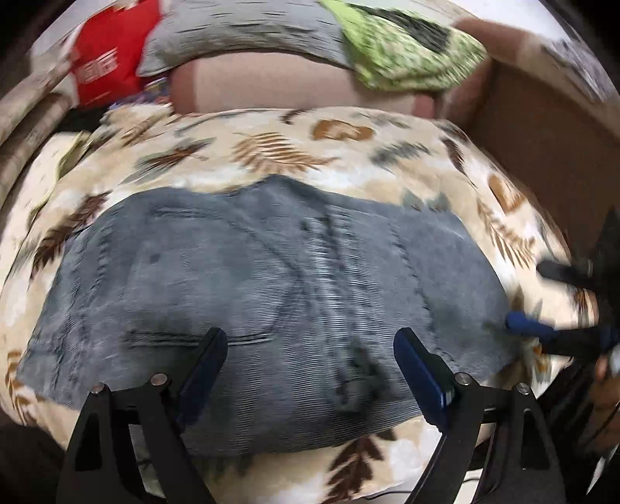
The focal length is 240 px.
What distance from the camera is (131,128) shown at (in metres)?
0.343

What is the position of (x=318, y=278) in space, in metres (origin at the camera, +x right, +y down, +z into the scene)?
(0.007, 0.009, 0.177)

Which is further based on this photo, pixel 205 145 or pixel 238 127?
pixel 238 127

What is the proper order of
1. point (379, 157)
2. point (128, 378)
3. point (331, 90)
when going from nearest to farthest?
point (128, 378) → point (379, 157) → point (331, 90)

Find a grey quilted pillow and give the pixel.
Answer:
(248, 30)

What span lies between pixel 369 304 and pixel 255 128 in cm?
38.0

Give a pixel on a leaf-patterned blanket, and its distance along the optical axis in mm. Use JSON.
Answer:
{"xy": [271, 151], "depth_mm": 325}

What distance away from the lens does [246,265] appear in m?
0.172

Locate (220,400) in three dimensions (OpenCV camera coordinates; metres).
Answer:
(-0.048, 0.073, 0.108)

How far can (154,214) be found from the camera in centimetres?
16.2

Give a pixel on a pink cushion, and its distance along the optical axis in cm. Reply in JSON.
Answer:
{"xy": [294, 83], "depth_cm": 48.0}

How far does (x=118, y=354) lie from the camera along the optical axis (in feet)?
0.334

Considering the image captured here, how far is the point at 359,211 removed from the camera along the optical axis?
0.219 meters

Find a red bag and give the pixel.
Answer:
(104, 65)

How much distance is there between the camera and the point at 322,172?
298 millimetres

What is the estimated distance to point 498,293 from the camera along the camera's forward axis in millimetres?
187

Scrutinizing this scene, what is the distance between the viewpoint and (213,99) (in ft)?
1.556

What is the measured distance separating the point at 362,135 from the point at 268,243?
1.084 ft

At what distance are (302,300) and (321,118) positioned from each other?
0.439 meters

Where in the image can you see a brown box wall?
(543,147)

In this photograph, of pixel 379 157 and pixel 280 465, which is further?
pixel 379 157

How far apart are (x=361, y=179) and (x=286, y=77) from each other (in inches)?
17.10
